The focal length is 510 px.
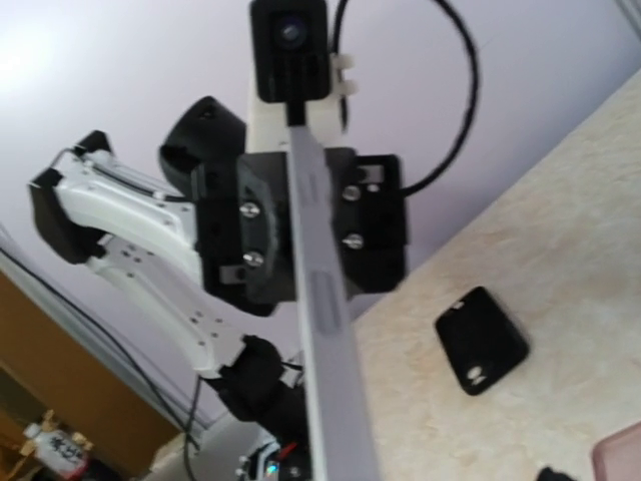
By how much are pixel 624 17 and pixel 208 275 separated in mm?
810

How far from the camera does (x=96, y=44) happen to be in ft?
2.238

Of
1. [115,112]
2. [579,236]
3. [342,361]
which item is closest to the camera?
[342,361]

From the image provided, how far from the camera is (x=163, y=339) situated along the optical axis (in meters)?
0.831

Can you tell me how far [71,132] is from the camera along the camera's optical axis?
71.9cm

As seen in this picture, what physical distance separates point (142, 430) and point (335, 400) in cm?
171.3

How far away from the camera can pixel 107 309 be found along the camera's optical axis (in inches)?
31.84

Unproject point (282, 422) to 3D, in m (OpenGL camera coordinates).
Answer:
(-0.040, -0.222, -0.607)

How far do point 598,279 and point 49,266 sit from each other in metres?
0.781

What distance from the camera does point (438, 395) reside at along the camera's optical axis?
0.503 metres

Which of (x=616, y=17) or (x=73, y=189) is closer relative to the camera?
(x=73, y=189)

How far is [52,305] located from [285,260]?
2.499 feet

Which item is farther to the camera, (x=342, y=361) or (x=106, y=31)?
(x=106, y=31)

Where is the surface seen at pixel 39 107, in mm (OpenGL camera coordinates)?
(-418, 202, -705)

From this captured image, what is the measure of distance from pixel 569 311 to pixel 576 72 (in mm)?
471

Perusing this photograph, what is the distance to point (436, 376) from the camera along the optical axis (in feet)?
1.739

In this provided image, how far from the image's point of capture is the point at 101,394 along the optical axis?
4.994ft

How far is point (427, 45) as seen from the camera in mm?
718

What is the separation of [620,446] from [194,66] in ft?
2.213

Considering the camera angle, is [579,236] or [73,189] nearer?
[73,189]

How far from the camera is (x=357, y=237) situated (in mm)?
228

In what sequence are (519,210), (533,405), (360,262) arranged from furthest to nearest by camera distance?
(519,210) → (533,405) → (360,262)

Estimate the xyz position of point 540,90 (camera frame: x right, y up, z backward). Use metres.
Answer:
(0.350, 0.234, -0.740)
